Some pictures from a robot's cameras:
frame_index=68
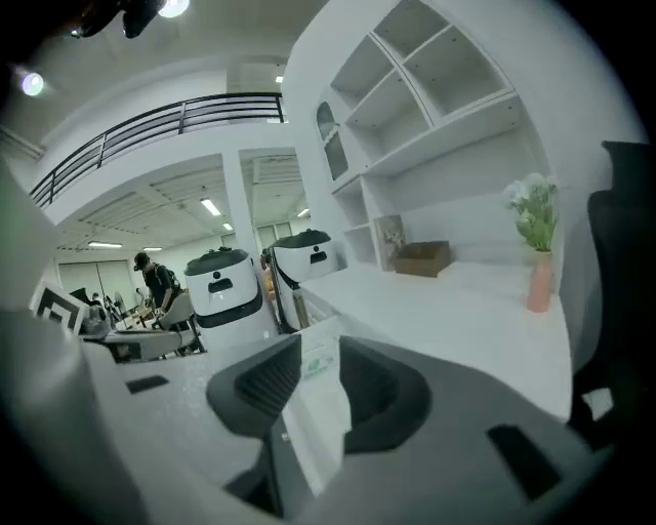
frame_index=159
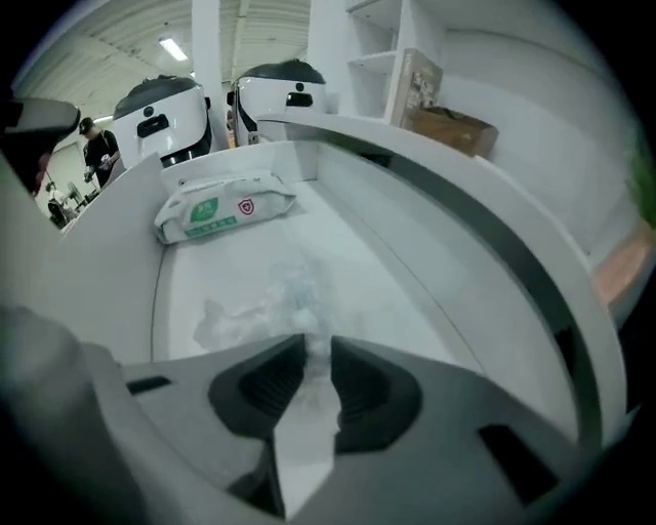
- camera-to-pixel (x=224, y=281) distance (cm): 14.4
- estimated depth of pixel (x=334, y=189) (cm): 25.7
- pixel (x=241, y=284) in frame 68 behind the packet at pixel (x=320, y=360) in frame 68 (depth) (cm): 65.1
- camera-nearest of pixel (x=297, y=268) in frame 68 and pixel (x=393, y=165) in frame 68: pixel (x=393, y=165) in frame 68
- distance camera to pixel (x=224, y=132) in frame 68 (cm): 139.8
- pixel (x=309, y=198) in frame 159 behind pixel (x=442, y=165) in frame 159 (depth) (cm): 19.0
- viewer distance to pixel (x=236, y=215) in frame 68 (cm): 158.9
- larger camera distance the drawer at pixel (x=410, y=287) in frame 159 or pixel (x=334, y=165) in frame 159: pixel (x=334, y=165) in frame 159
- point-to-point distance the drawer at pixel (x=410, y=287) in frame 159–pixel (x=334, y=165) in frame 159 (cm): 22.0
